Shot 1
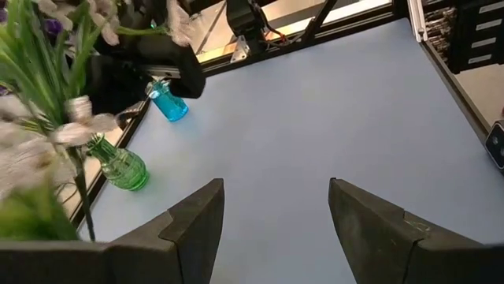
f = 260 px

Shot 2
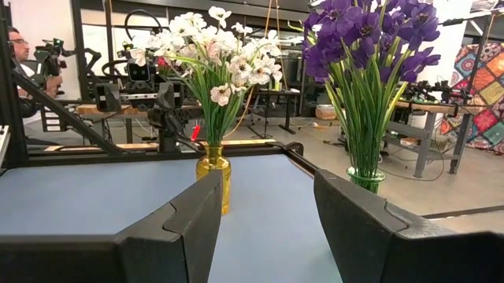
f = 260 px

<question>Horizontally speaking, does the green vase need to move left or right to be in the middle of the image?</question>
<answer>left</answer>
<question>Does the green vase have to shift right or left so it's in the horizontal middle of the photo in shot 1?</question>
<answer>right</answer>
